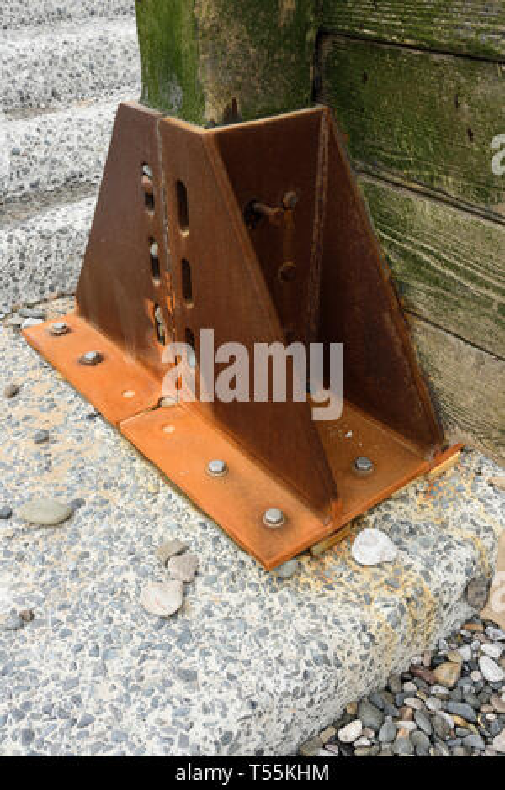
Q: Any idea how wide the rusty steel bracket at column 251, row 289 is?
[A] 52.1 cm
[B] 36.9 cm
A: [A] 52.1 cm
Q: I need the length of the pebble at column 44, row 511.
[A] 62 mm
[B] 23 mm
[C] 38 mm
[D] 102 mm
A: [A] 62 mm
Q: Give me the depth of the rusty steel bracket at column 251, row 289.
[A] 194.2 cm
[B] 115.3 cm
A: [B] 115.3 cm
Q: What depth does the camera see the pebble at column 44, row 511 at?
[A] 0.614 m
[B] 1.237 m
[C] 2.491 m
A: [B] 1.237 m
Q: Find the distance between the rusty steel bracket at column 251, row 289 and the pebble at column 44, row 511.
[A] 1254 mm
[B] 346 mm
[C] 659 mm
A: [B] 346 mm
